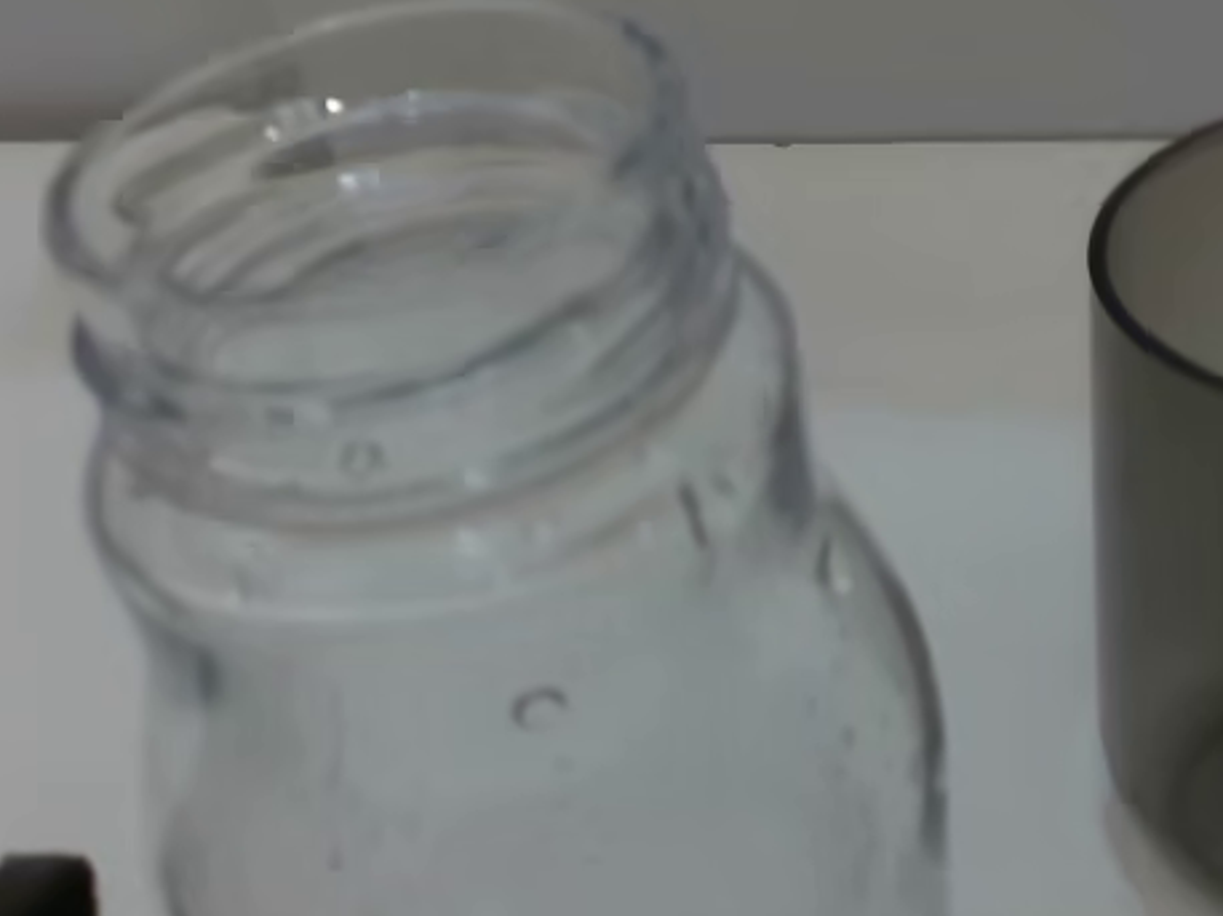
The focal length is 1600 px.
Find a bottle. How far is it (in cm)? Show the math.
Pixel: (503, 666)
Edge pixels: (149, 677), (866, 531)
Apparent size = sqrt((866 - 149)^2 + (677 - 531)^2) = 732 px
True size: about 14.1 cm
Depth = focal length * true size / apparent size = 1600 * 14.1 / 732 = 30.8 cm
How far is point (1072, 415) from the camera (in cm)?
32.9
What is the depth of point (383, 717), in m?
0.290
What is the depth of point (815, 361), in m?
0.358
